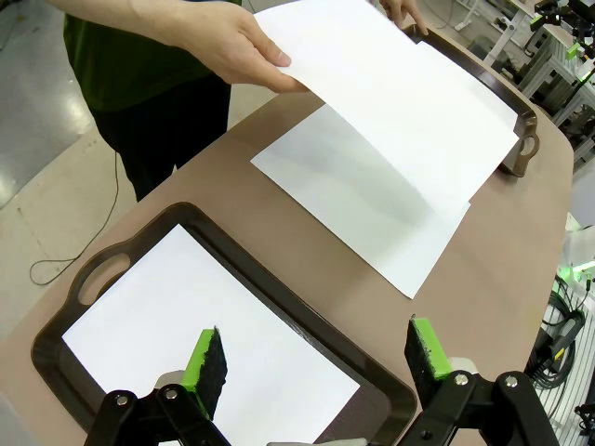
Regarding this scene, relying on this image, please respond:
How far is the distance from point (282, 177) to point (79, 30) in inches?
15.71

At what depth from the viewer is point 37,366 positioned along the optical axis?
289mm

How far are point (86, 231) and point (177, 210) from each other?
111.4 centimetres

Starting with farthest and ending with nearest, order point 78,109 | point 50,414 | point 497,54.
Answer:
point 497,54 → point 78,109 → point 50,414

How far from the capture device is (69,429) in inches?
10.96

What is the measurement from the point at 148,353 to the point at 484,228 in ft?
1.74

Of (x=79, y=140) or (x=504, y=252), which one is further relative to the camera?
(x=79, y=140)

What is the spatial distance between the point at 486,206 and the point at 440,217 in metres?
0.12

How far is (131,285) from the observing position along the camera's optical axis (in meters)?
0.36

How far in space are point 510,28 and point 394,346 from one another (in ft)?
6.76

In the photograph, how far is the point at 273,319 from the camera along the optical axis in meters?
0.38

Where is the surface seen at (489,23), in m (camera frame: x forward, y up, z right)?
(2.943, 2.371, 2.232)

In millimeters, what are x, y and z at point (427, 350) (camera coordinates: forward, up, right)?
(111, -45, 47)

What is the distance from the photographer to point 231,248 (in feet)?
1.31

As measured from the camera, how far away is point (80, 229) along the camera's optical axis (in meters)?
1.22

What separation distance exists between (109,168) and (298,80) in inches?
54.11

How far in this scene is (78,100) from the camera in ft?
4.86

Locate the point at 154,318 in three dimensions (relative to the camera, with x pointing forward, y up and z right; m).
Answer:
(0.353, -0.104, -0.164)

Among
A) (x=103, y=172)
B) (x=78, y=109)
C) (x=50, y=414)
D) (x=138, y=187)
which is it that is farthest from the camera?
(x=78, y=109)

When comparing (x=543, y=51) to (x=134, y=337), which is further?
(x=543, y=51)

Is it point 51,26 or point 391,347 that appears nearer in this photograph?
point 391,347

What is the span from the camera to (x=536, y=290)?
1.573ft

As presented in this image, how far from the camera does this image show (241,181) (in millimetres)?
454
